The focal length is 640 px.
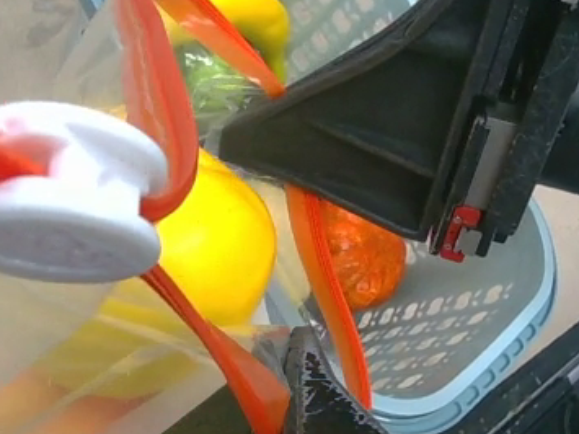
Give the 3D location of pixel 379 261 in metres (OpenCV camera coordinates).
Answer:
(0.056, 0.028, 0.393)

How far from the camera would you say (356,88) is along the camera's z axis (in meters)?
0.199

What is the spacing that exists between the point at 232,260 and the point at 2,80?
285 millimetres

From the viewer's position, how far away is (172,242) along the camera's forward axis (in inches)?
7.40

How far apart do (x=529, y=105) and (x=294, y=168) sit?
0.274 ft

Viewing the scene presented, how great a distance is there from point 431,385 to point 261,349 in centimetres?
18.0

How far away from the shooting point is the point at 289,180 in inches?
8.73

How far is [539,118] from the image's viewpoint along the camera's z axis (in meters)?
0.167

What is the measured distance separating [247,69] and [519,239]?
0.731ft

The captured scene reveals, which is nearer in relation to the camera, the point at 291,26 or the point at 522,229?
the point at 522,229

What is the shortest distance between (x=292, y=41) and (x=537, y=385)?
38.1 centimetres

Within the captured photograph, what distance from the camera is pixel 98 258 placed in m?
0.091

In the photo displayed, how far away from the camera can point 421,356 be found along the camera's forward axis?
33.6 centimetres

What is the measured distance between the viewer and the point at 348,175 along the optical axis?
0.706ft

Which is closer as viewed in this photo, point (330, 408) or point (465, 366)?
point (330, 408)

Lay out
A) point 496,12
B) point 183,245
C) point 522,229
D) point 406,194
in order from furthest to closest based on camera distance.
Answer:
point 522,229 → point 406,194 → point 183,245 → point 496,12

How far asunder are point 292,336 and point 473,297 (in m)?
0.262

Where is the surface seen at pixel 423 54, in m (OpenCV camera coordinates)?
(0.039, -0.047, 0.185)

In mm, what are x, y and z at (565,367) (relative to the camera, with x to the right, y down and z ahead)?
(269, 147, 599)

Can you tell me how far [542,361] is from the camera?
587 millimetres

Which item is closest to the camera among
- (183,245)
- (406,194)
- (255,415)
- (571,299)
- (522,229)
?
(255,415)

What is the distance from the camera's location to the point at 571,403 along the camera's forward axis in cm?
56.4

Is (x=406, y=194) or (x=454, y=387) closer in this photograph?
(x=406, y=194)
